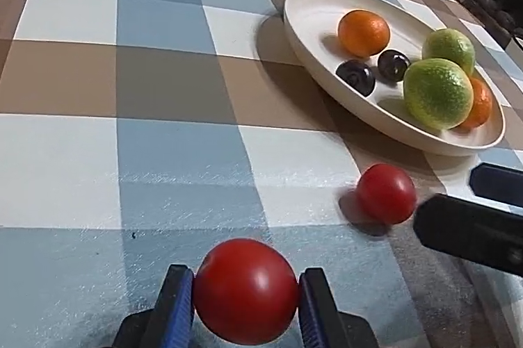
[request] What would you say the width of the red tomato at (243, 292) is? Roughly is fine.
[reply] Close to 1 in.
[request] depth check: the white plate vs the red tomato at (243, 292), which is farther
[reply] The white plate, it's more distant.
